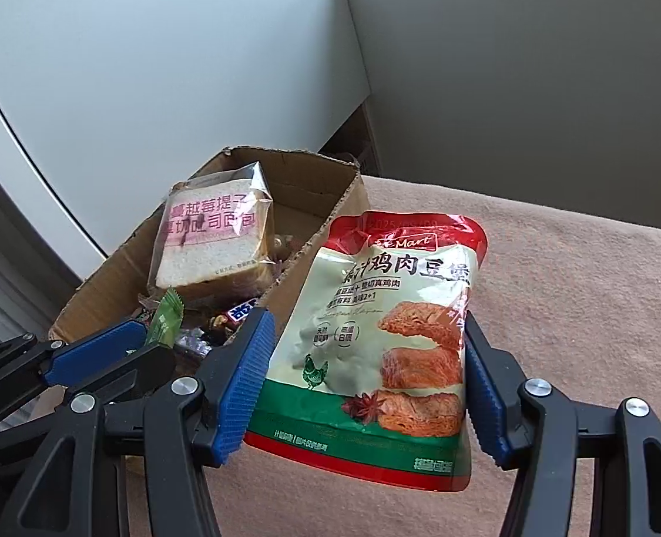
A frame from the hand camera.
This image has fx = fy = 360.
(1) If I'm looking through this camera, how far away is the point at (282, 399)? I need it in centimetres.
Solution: Somewhere near 10.7 cm.
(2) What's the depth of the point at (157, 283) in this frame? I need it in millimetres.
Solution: I'd estimate 235 mm.
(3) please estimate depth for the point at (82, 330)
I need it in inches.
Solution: Estimated at 10.7 in.
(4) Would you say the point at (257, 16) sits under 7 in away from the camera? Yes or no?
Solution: No.
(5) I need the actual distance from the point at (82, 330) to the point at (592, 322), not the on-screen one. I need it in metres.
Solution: Best guess: 0.403 m.
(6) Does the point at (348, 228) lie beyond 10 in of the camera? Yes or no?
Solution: No.
